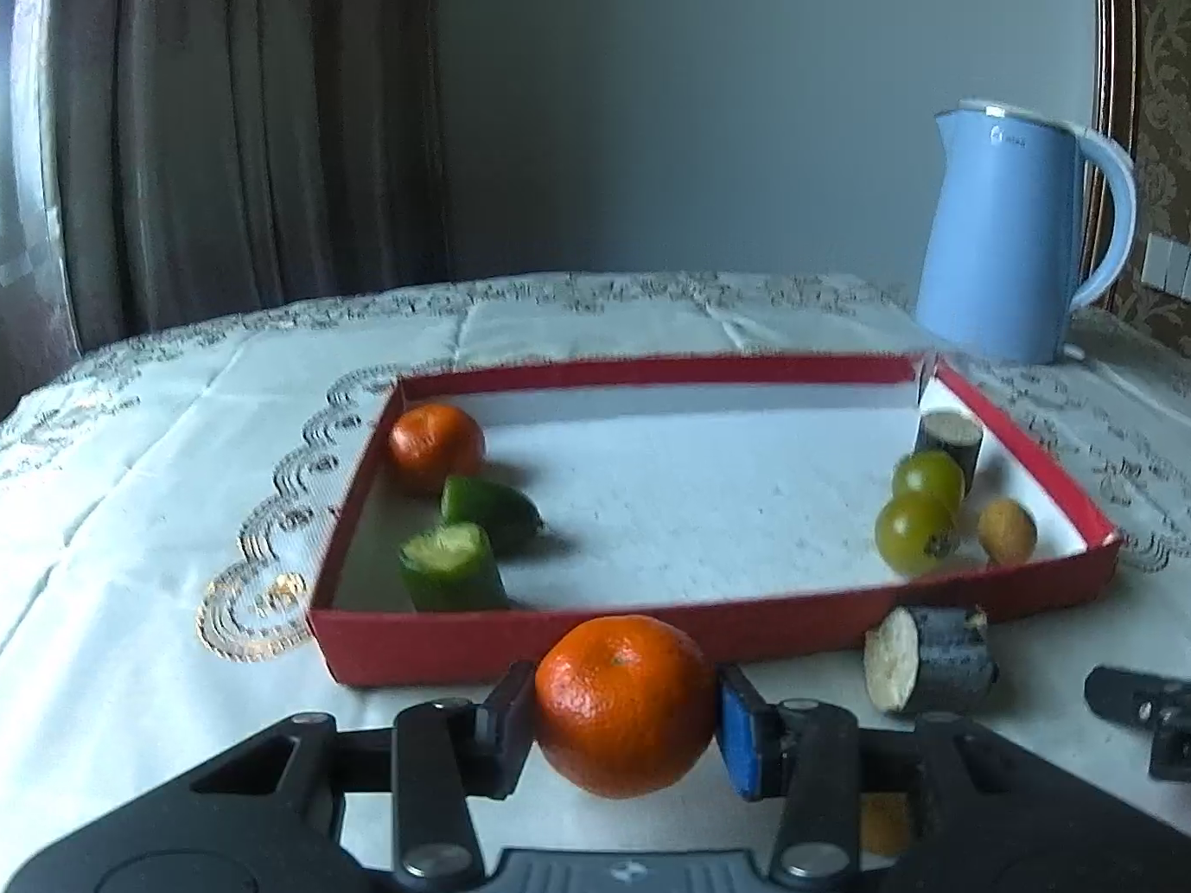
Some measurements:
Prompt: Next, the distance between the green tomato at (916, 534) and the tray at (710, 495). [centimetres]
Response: 9.7 centimetres.

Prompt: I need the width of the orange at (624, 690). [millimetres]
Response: 36 millimetres.

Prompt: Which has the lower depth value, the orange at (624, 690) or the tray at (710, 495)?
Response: The orange.

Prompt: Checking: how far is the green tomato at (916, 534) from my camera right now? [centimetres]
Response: 23.1 centimetres.

